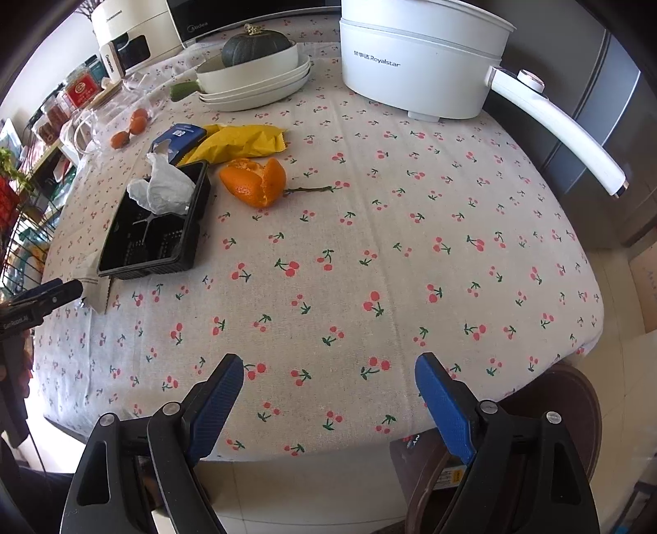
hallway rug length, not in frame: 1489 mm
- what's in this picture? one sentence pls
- A robot gripper's view of a table with a cherry-print tablecloth, holding a black tray, an orange fruit, a yellow packet, stacked white dishes and a white cooking pot with a long handle.
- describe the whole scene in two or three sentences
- A table covered in a cherry-patterned cloth has most of its items toward the far side, including a black tray, some packets, fruit, white dishes and a white electric pot. Black gripper jaws with blue pads reach in from the bottom, and a brown bin sits on the tiled floor below the table edge. Shelves with jars and other goods are visible on the left.
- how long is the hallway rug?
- 1489 mm
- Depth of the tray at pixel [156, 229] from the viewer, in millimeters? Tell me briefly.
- It's 194 mm away.
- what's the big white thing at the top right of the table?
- a white electric cooking pot
